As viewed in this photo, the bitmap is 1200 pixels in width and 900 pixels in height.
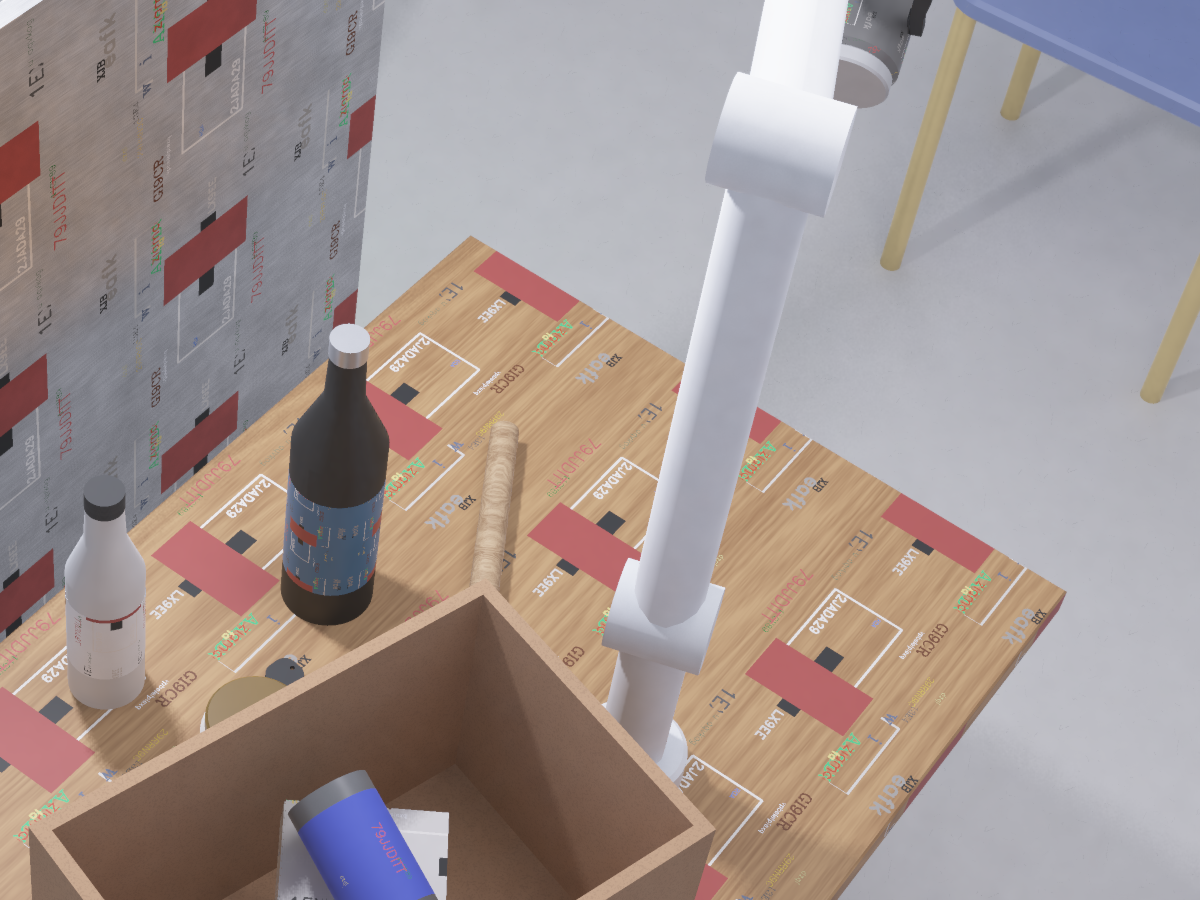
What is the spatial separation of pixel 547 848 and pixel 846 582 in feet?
1.315

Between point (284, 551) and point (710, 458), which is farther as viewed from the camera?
point (284, 551)

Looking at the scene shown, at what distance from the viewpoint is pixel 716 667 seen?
2.158 m

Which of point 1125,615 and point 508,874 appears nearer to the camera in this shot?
point 508,874

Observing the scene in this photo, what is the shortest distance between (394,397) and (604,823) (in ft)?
1.809

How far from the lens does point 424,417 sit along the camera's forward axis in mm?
2296

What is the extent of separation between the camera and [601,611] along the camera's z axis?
2180 millimetres

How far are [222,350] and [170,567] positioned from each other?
1.138ft

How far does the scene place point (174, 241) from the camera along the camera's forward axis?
225.3 cm

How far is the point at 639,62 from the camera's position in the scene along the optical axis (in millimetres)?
3647

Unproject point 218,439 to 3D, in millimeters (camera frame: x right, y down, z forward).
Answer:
(-369, -10, 2533)

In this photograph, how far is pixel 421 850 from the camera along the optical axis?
1860 mm

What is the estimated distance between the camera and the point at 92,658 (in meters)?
2.001

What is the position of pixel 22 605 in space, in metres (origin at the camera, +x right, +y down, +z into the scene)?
(-0.522, 0.141, 2.368)

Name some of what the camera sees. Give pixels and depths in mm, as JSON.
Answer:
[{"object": "bottle", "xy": [105, 603], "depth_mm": 1949}]

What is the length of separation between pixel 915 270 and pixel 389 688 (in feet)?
5.571

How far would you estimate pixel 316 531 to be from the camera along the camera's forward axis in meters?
2.045

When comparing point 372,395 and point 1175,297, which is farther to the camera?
point 1175,297
